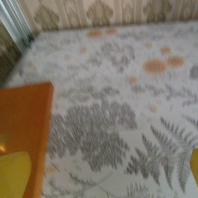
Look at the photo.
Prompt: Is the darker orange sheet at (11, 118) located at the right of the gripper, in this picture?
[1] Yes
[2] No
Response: [2] No

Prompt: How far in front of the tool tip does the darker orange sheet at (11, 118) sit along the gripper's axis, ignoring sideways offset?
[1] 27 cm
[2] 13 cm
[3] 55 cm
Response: [2] 13 cm

